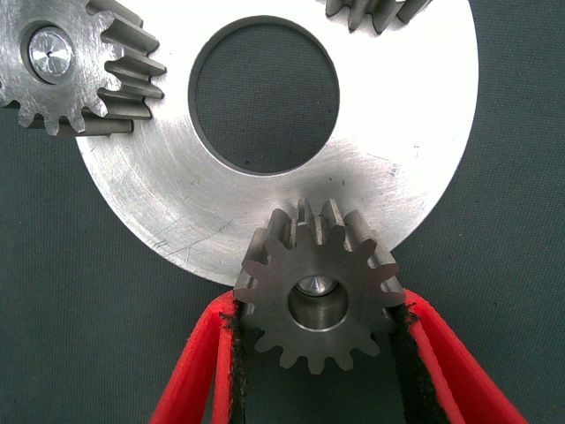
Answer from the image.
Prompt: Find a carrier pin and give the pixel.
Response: (313, 284)

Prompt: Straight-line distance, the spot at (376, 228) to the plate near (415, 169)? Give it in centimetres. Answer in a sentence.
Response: The plate near (415, 169) lies at a distance from the spot at (376, 228) of about 2.5 cm.

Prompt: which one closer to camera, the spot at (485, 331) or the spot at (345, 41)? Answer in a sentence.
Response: In this photo, of the spot at (485, 331) and the spot at (345, 41), the one closer to the camera is the spot at (345, 41).

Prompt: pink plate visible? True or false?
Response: false

